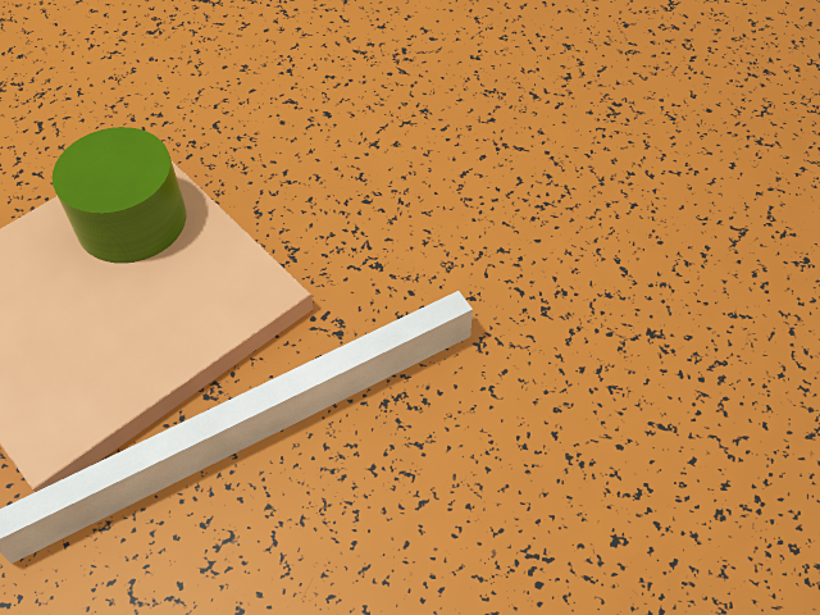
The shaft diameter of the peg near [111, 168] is 0.055 m.
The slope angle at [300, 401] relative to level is 89 degrees.
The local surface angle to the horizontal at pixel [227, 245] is 0 degrees.
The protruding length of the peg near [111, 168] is 0.037 m.
